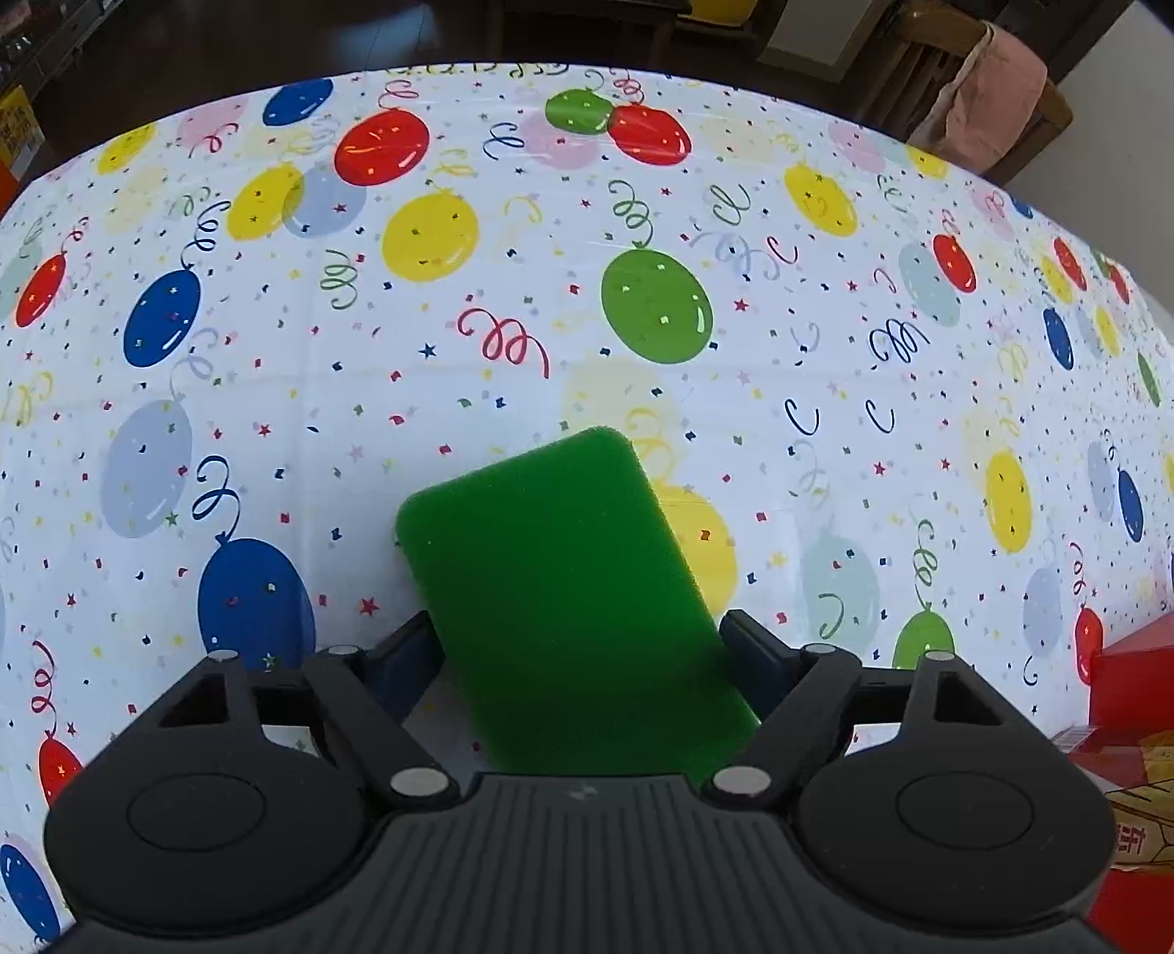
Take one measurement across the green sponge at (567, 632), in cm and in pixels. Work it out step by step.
Actual span ≈ 6.2 cm
Endpoints: (458, 682), (692, 576)
Span in the image = √((692 − 458)² + (682 − 576)²) = 257 px
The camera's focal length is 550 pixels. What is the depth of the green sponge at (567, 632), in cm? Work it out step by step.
Distance from the camera = focal length × actual span ÷ span in the image = 550 × 6.2 ÷ 257 = 13.3 cm
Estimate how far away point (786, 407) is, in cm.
19.9
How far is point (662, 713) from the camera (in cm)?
12.4
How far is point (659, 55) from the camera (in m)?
0.931
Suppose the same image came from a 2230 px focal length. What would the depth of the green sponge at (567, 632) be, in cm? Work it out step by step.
Distance from the camera = focal length × actual span ÷ span in the image = 2230 × 6.2 ÷ 257 = 53.8 cm
